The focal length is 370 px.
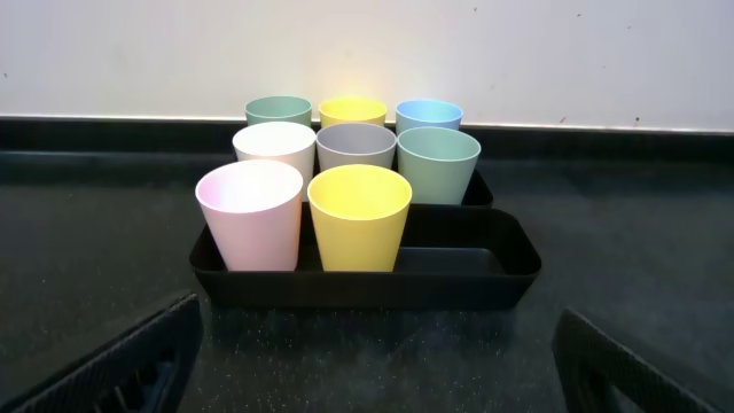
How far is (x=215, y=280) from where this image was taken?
10.43 inches

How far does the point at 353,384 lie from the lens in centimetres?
23.7

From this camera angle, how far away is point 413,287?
272 mm

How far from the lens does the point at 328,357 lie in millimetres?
254

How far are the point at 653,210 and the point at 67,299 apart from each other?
0.579 m

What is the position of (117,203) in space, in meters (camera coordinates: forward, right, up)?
(0.402, -0.263, 0.004)

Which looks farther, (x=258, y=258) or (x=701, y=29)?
(x=701, y=29)

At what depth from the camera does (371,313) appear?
0.288 metres

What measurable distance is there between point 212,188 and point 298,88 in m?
0.236

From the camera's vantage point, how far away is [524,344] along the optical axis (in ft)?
0.875

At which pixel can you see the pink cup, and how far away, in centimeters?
[249, 215], 24.1 centimeters

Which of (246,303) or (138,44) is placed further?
(138,44)

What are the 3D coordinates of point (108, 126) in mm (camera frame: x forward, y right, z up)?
(472, -320, 103)

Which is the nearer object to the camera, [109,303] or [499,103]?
[109,303]

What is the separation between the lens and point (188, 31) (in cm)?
42.5

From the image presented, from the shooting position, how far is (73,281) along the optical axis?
308 mm

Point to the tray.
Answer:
[460, 273]

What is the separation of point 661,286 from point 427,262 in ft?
0.668

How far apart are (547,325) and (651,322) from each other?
0.084 m
